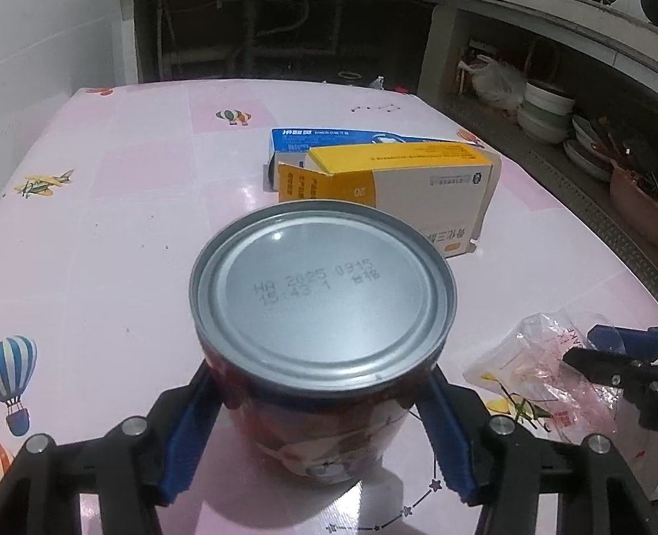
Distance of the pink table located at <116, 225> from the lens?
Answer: Estimated at 22.6 cm.
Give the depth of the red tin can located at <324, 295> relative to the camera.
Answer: Approximately 9.1 cm.
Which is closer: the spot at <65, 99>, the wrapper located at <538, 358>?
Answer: It's the wrapper located at <538, 358>.
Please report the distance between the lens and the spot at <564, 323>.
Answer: Looks like 20.5 cm.
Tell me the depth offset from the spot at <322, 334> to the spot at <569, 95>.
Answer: By about 65.3 cm.
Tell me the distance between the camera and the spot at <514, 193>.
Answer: 33.2 cm from the camera.
